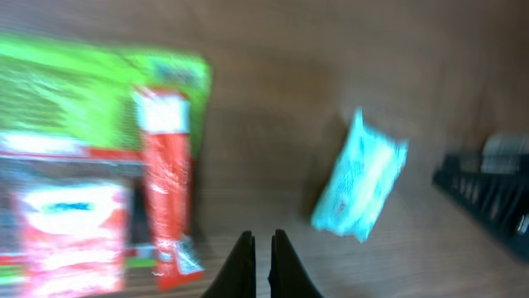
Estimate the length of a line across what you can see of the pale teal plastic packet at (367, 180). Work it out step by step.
True size ≈ 6.8 cm
Endpoints: (335, 167), (390, 190)
Apparent size = √((390 − 335)² + (190 − 167)²) = 60 px
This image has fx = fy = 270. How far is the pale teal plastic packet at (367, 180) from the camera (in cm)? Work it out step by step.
Distance = focal length × true size ÷ apparent size = 270 × 6.8 ÷ 60 = 30.6 cm
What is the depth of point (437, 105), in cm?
37.5
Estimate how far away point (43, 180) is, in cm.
17.3
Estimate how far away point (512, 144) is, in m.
0.427
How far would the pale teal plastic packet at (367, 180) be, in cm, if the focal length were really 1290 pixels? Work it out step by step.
Distance = focal length × true size ÷ apparent size = 1290 × 6.8 ÷ 60 = 146.2 cm
